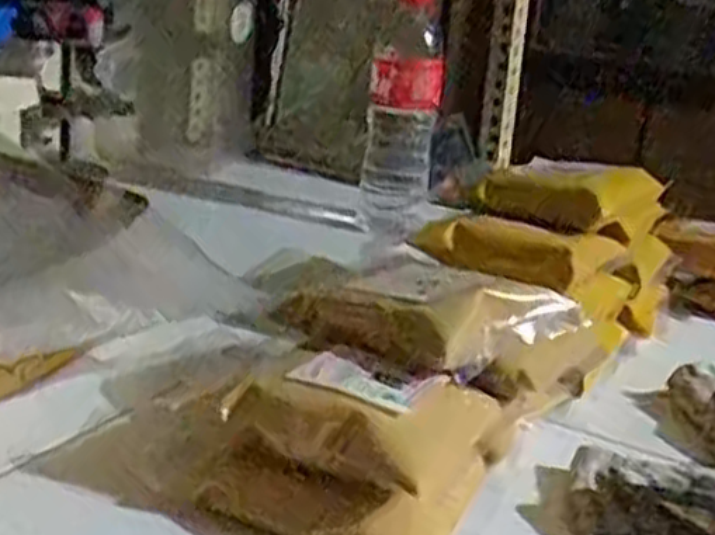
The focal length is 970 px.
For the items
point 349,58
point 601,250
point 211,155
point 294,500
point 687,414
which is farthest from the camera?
point 349,58

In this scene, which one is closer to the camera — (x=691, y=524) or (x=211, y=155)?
(x=691, y=524)

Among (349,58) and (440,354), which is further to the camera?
(349,58)

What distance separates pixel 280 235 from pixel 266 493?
0.52 metres

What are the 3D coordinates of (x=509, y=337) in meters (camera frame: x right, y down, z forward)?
(0.079, 0.036, 0.503)

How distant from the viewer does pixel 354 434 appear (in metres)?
0.43

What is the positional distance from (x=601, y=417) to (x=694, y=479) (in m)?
0.13

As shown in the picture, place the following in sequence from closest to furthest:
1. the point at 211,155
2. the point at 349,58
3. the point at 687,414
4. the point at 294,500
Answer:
1. the point at 294,500
2. the point at 687,414
3. the point at 211,155
4. the point at 349,58

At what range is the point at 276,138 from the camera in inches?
48.03

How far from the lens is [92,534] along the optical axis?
546 mm

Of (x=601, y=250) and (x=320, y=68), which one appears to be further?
(x=320, y=68)

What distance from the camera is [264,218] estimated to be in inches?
37.24

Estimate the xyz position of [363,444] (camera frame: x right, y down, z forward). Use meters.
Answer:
(0.003, 0.079, 0.433)

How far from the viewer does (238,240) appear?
96.6cm

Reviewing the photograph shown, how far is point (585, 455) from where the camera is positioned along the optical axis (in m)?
0.51

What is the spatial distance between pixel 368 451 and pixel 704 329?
426 millimetres

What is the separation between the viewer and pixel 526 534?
471mm

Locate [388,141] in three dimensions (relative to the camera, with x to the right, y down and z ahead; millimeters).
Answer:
(28, -116, 887)

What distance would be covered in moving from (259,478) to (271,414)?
29 millimetres

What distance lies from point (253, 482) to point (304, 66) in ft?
2.72

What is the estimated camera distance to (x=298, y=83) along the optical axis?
1223 millimetres

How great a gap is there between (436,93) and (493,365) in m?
0.44

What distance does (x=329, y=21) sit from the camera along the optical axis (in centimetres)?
113.8
